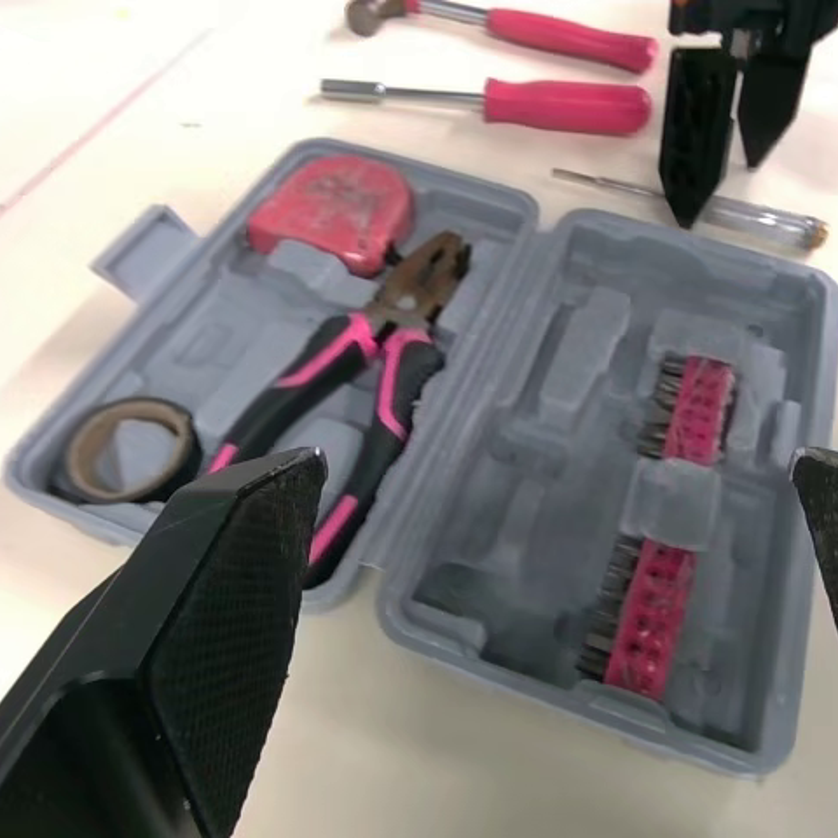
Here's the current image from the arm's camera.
**Question:** Suppose the pink-handled screwdriver at pixel (554,105) gets packed so it sits right over the tape roll at pixel (75,480). In the photo, does the pink-handled screwdriver at pixel (554,105) move left or right?
**Answer:** left

**Question:** If image x increased to the left instead, would the x of the pink-handled screwdriver at pixel (554,105) minus the x of the tape roll at pixel (75,480) be negative or positive?
**Answer:** negative

**Question:** Which statement about distance from the camera is true: the pink-handled screwdriver at pixel (554,105) is nearer or the tape roll at pixel (75,480) is nearer?
**Answer:** the tape roll is nearer

